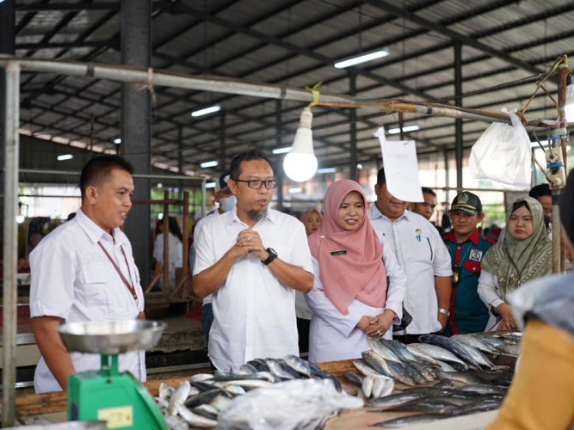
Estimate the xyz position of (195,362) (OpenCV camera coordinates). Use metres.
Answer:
(-0.86, 1.38, 5.66)

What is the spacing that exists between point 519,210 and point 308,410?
8.74 feet

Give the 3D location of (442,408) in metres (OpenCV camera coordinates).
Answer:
(0.55, 0.68, 2.12)

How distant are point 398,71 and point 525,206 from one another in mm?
13248

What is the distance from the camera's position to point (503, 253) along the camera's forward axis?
402 cm

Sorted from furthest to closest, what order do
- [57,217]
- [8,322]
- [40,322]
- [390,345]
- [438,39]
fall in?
1. [57,217]
2. [438,39]
3. [390,345]
4. [40,322]
5. [8,322]

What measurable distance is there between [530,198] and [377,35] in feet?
37.7

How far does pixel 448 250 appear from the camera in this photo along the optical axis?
15.3 feet

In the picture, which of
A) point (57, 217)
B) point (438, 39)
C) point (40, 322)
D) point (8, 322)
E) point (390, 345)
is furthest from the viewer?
point (57, 217)

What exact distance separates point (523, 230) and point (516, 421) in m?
2.81

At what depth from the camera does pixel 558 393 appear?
1.26 meters

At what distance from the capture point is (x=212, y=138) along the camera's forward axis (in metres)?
26.1

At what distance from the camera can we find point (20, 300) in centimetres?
713

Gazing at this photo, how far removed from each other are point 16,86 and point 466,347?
230cm

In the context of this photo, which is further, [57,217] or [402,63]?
[57,217]

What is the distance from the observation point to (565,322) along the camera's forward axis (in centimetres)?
121

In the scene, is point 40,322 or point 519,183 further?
point 519,183

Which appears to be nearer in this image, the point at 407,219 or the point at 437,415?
the point at 437,415

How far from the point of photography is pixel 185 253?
6.48 meters

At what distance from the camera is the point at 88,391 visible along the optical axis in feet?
5.53

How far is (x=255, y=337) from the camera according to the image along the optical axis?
9.97 ft

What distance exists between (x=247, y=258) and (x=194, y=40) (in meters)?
14.6

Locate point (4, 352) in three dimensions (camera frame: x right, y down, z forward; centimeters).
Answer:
(-88, 43, 189)
